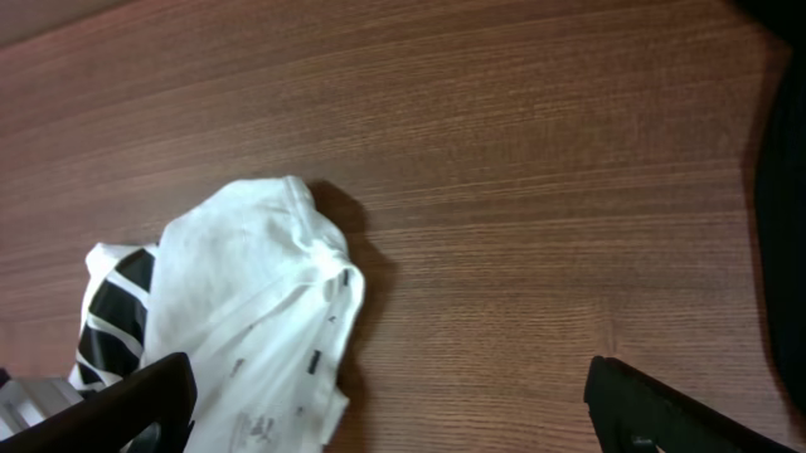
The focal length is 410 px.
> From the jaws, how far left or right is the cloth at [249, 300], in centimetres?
left by 9.3
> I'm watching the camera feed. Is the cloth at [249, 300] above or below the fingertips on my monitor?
above
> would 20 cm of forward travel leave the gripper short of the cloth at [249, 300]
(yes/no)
no
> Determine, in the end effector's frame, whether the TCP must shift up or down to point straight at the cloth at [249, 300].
down
